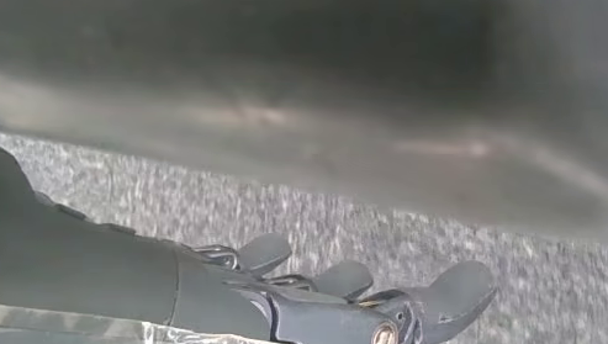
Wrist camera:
Please compare the spot at (79, 174) and the spot at (213, 202) and say which is nearer to the camera.
a: the spot at (213, 202)
b: the spot at (79, 174)
=> a
Estimate depth: the spot at (230, 201).
a: 17.0 centimeters
b: 28.9 centimeters
c: 49.1 centimeters
d: 83.3 centimeters
=> d
For this image, determine the depth of the spot at (545, 313).
a: 63.3 centimeters
b: 113.0 centimeters
=> a
Length of the straight line joining the spot at (545, 313) and the spot at (544, 337)?
a: 1.9 centimeters
b: 2.9 centimeters
=> b
How far away does the spot at (544, 337) sit from the point where this was shot?
a: 97.2 centimeters
b: 63.6 centimeters
=> b
Please compute the straight-line distance between the spot at (230, 201) and the spot at (213, 202).
a: 2.9 centimeters
b: 1.9 centimeters
=> a
